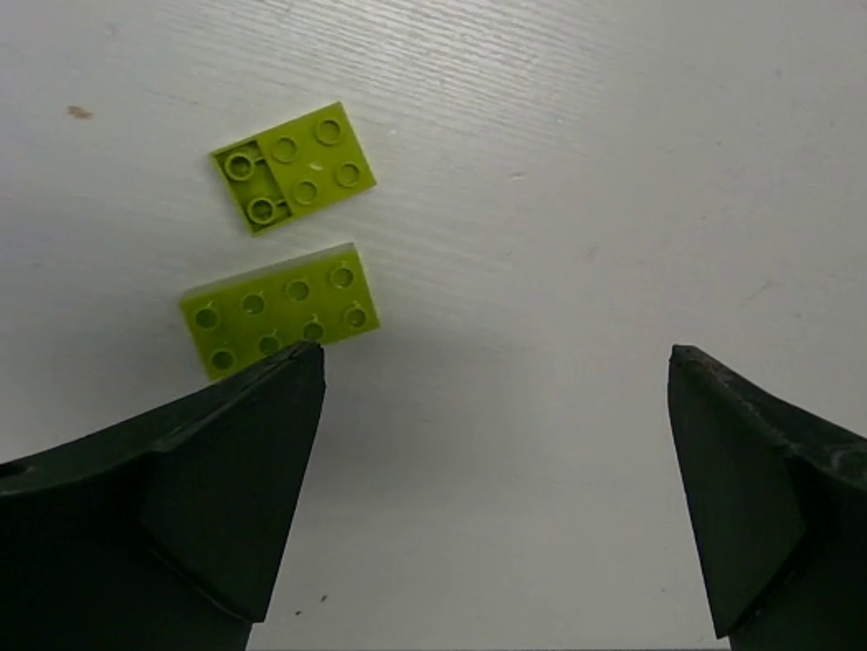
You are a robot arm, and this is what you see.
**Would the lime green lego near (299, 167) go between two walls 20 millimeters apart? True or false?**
false

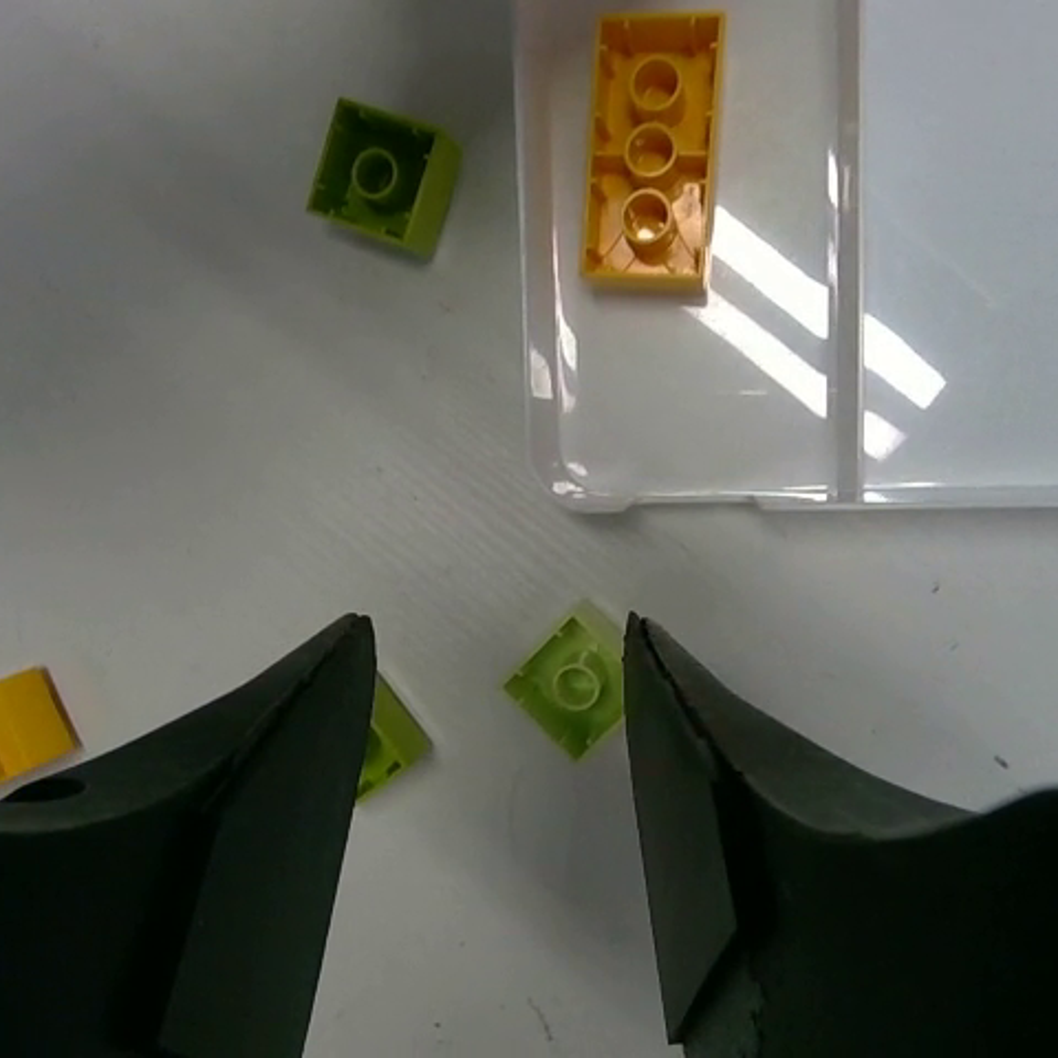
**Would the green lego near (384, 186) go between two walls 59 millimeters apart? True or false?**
true

